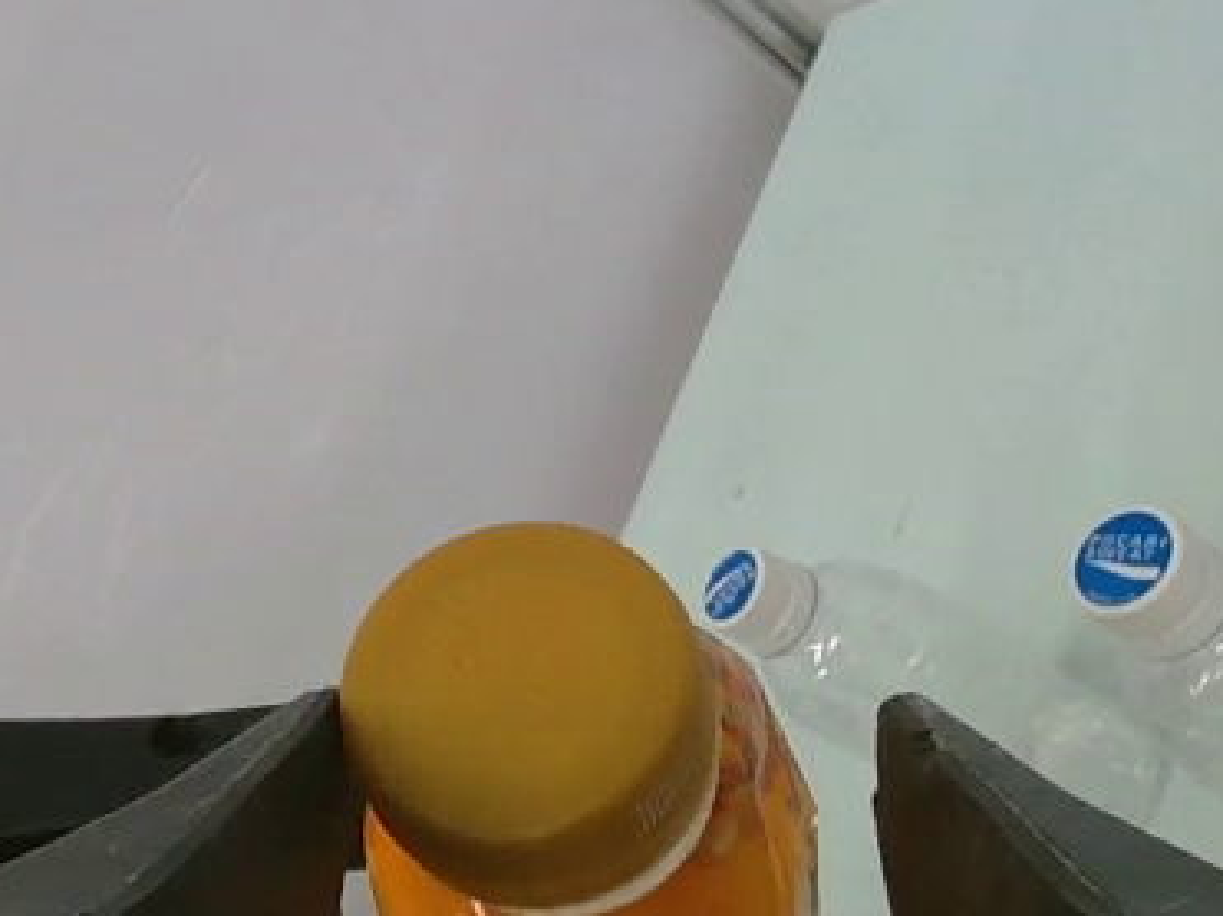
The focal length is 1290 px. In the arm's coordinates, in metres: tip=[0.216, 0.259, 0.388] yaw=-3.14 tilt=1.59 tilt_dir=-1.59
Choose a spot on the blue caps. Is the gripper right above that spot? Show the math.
Blue caps: at (1132, 565)
Going straight down, the gripper lands at: (610, 726)
Error right in the image: about 0.002 m
Error up in the image: about 0.109 m
Image right, in the arm's axes = (cos(yaw), sin(yaw)) = (cos(-3.14), sin(-3.14)) = (-1.000, -0.002)
Image up, in the arm's axes = (-sin(yaw), cos(yaw)) = (0.002, -1.000)
Move = error right * image right + error up * image up = 0.002 * (-1.000, -0.002) + 0.109 * (0.002, -1.000) = (-0.002, -0.109) m
New position = tip + move = (0.216, 0.259) + (-0.002, -0.109) = (0.214, 0.150) m
Distance to move = sqrt((-0.002)^2 + (-0.109)^2) = 0.109 m
Lined up (within 0.02 m)? 0.109 >= 0.02, so no
